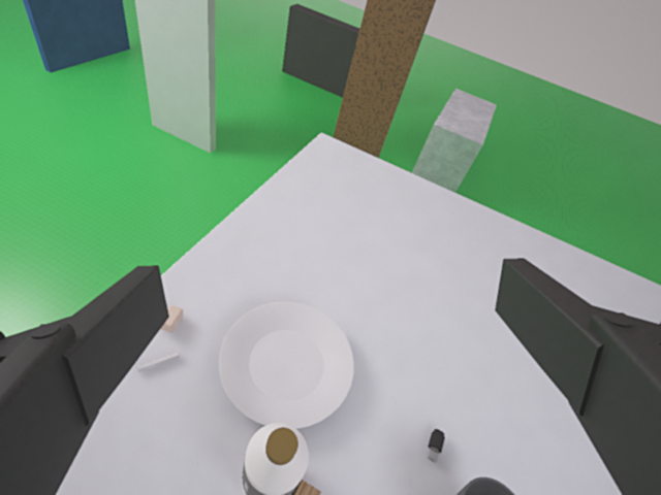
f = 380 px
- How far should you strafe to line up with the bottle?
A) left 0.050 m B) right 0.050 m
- A
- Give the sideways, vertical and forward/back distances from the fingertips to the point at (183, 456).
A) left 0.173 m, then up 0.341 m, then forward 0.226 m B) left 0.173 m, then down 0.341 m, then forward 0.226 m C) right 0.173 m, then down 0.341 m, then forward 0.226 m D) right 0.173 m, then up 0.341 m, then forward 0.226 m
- B
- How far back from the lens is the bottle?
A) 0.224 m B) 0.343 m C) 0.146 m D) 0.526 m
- B
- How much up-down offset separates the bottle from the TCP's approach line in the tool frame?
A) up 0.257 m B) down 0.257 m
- B
